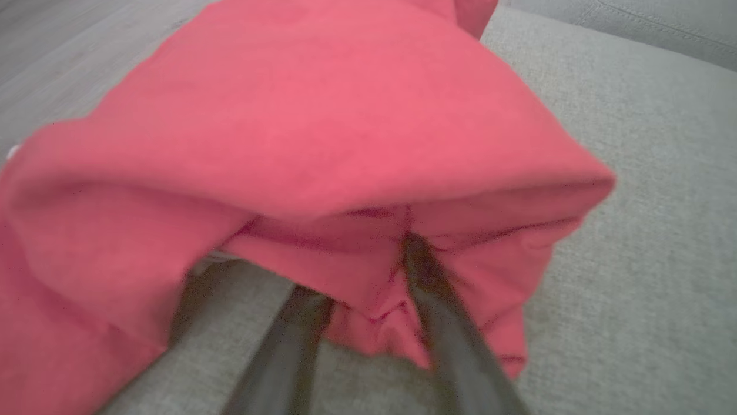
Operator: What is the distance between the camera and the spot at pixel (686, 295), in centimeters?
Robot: The spot at pixel (686, 295) appears at a camera distance of 8.8 cm.
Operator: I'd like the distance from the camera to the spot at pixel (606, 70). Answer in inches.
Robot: The camera is separated from the spot at pixel (606, 70) by 6.3 in.
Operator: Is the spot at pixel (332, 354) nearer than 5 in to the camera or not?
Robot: Yes.
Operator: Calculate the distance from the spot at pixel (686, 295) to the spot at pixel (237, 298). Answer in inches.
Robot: Measured in 3D, the distance from the spot at pixel (686, 295) to the spot at pixel (237, 298) is 5.9 in.
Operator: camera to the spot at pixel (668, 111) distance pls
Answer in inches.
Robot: The z-distance from the camera to the spot at pixel (668, 111) is 5.5 in.
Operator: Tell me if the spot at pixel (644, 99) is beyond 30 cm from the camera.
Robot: No.
